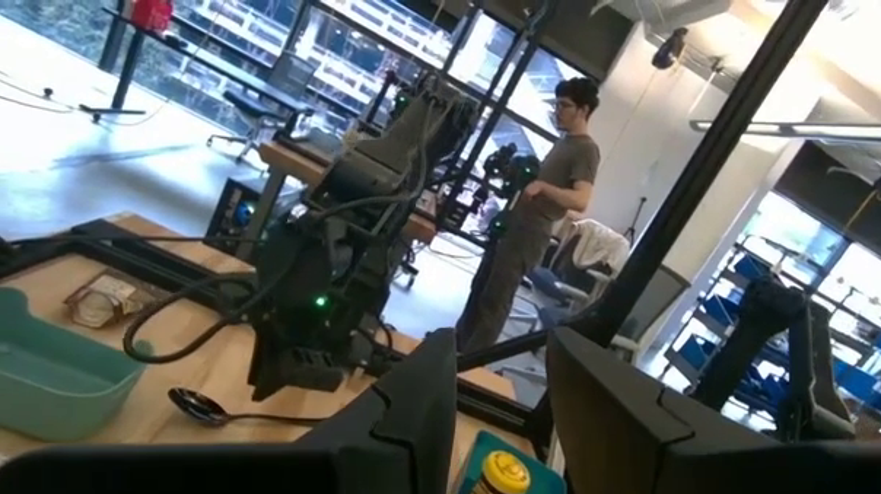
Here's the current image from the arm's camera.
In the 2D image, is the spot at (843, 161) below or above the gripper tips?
Above.
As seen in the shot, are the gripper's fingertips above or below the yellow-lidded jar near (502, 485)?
Above.
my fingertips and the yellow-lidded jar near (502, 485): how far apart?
Approximately 0.398 metres.
